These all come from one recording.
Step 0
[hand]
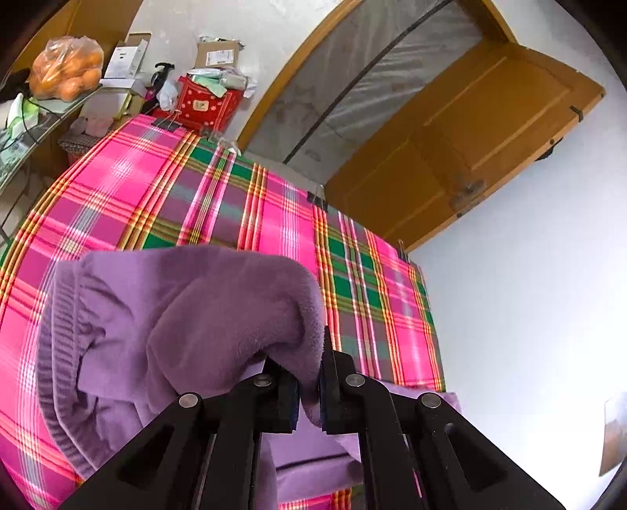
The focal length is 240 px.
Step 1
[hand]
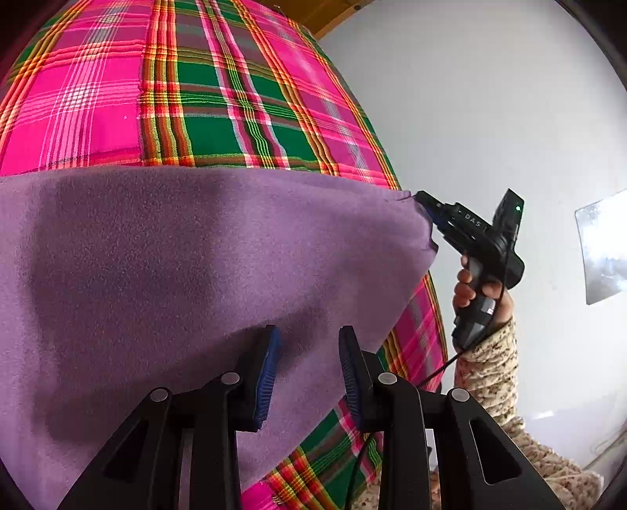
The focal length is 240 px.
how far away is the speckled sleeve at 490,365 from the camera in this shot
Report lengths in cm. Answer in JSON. {"estimate_cm": 24.2}
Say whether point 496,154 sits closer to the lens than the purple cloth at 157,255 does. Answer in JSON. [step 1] {"estimate": false}
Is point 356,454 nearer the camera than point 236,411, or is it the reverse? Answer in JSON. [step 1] {"estimate": "point 236,411"}
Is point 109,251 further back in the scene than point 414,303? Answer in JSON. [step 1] {"estimate": false}
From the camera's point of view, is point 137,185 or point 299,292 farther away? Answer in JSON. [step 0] {"estimate": "point 137,185"}
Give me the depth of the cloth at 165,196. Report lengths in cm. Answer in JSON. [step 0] {"estimate_cm": 26.1}
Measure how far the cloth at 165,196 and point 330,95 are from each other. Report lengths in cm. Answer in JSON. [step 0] {"estimate_cm": 150.3}
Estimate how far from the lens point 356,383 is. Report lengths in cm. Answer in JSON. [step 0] {"estimate_cm": 7.4}
